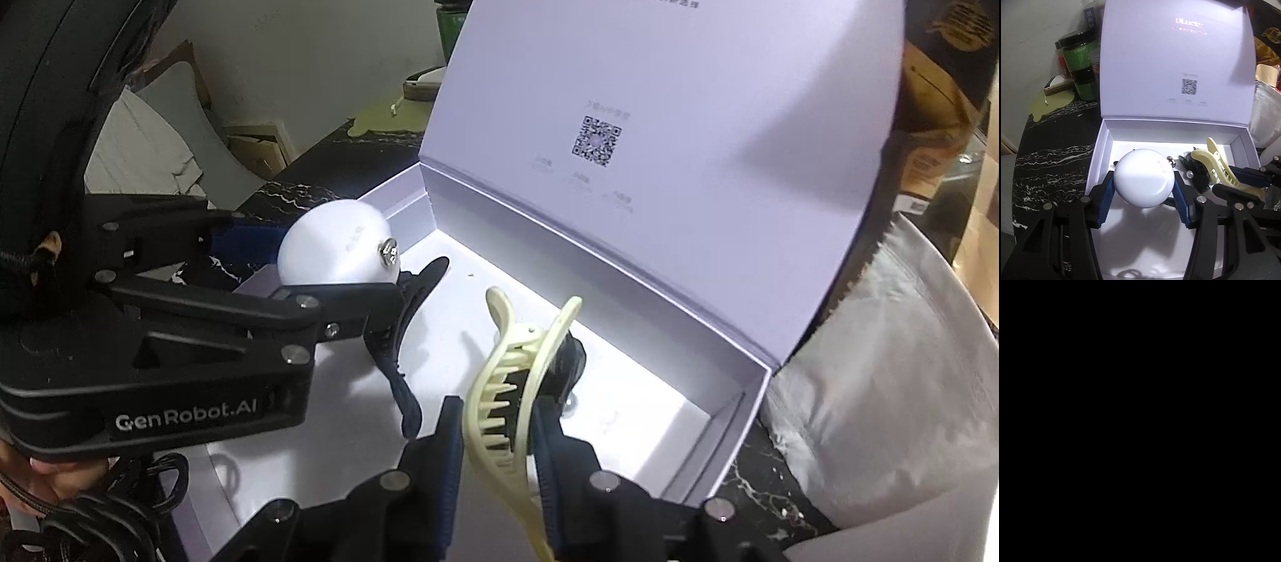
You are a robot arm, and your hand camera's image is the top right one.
i need the depth for the white box at pixel x=1105, y=138
(in metres) Answer: 0.179
Can you tell if pixel x=1194, y=142 is more than 0.42 metres away from the camera? Answer: no
How far from the camera would you say the white round case at pixel x=1143, y=178 is? (in metres) Answer: 0.093
How far away from the viewer does the dark marble counter at pixel x=1046, y=155 sit? (in metres) Answer: 0.210
How far does the camera sit from pixel x=1057, y=88? (in metres) Answer: 0.292
Report the point-to-point distance between the dark marble counter at pixel x=1046, y=155 and the white box at pixel x=1105, y=138. (in metres) Answer: 0.141
